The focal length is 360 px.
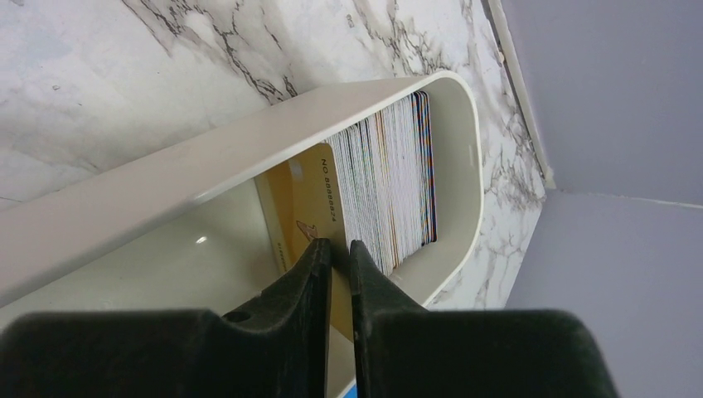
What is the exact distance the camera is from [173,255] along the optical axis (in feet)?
0.532

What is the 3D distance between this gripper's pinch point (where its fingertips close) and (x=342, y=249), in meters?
0.005

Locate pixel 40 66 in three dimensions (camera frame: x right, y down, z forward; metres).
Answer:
(-0.106, -0.045, 0.120)

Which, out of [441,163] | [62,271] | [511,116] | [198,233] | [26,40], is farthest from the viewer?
[511,116]

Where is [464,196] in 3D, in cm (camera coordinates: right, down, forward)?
(6.2, -0.2, 20.1)

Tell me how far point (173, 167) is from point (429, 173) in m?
0.124

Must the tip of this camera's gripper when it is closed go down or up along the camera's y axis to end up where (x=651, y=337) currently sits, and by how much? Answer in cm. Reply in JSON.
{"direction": "down", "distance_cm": 14.1}

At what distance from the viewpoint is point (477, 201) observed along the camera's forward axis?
0.198 m

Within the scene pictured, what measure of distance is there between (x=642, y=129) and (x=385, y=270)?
1.271ft

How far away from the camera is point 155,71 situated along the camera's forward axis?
145 mm

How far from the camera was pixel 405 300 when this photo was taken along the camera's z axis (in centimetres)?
8.5

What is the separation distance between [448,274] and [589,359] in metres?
0.159

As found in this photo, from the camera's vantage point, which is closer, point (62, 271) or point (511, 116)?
point (62, 271)

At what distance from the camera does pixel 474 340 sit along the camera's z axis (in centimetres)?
3.2

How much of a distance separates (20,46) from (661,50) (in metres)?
0.431

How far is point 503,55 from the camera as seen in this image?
0.363m

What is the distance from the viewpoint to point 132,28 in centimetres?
13.7

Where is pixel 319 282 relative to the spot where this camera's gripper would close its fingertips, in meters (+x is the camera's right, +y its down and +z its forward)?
(-0.004, 0.004, -0.049)

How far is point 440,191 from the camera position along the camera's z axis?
206 millimetres

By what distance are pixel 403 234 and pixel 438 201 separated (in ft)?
0.119

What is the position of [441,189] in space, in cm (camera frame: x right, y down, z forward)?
(5.0, -0.7, 20.5)

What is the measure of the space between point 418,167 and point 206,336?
0.521ft

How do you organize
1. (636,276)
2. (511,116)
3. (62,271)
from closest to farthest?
(62,271) < (511,116) < (636,276)

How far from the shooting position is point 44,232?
0.091 m

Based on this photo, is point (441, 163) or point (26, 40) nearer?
point (26, 40)

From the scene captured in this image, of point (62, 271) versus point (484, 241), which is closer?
point (62, 271)

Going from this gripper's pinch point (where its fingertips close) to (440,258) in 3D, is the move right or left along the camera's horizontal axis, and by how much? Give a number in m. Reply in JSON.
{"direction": "right", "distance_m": 0.053}
